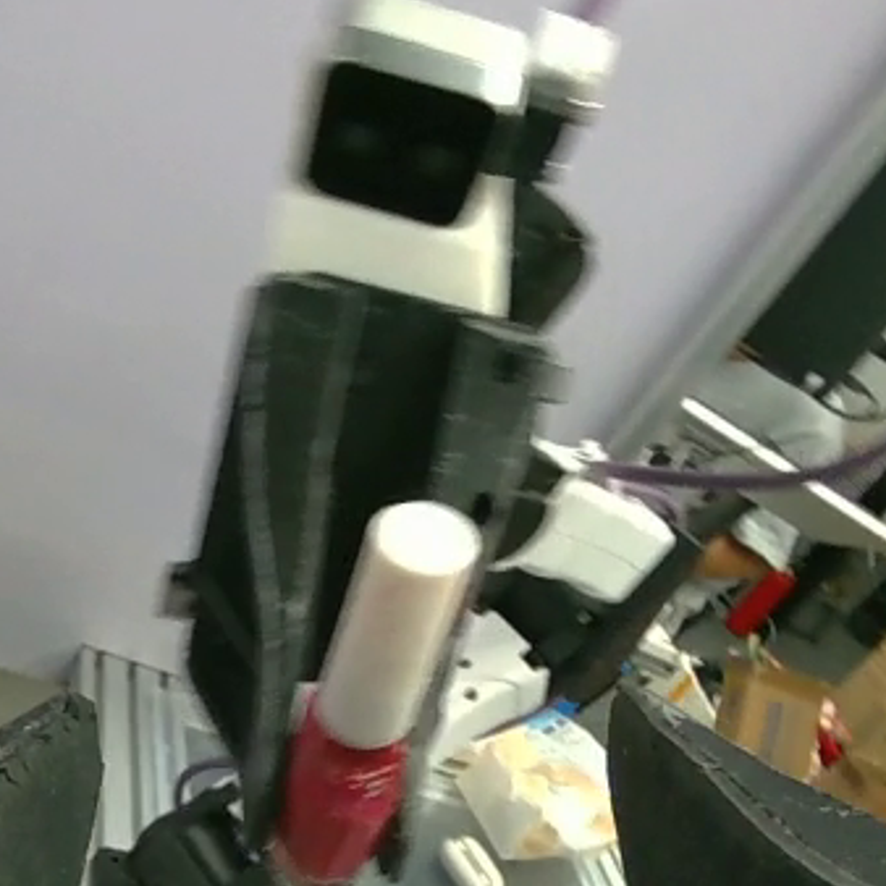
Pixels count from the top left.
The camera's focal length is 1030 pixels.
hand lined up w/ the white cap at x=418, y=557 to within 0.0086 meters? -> Nope
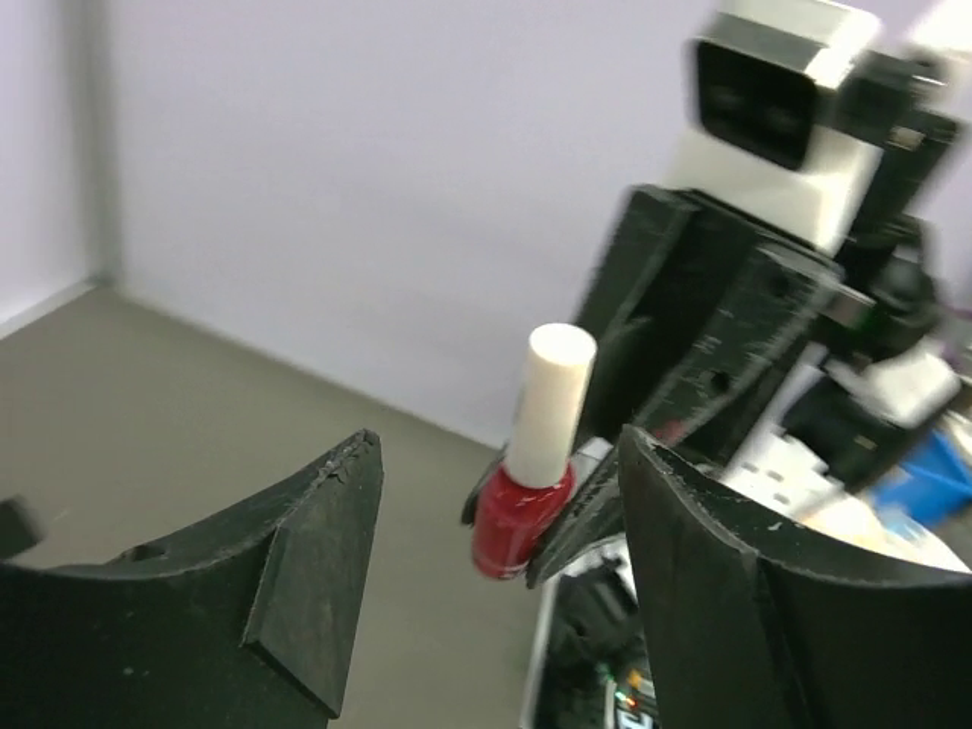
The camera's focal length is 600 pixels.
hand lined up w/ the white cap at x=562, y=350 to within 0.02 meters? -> Nope
